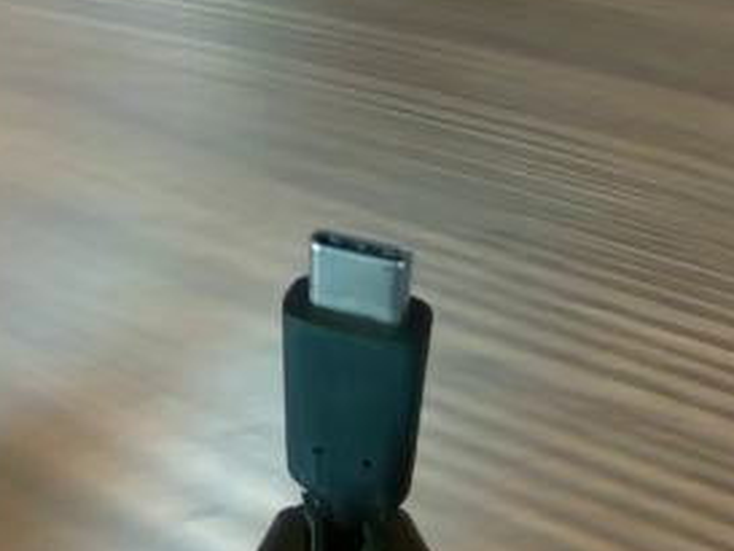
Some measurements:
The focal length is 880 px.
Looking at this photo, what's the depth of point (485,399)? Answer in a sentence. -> Point (485,399) is at a depth of 22.8 cm.
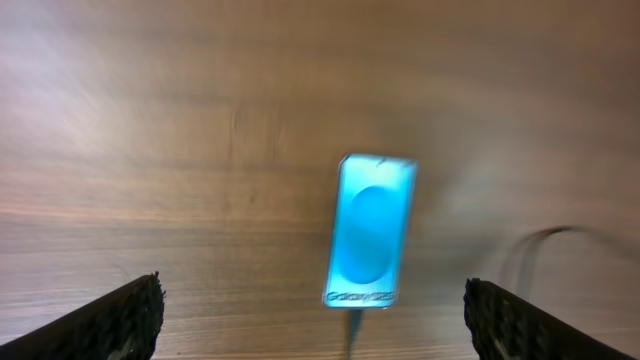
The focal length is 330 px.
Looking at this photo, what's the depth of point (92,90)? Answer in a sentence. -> Point (92,90) is at a depth of 24.0 cm.
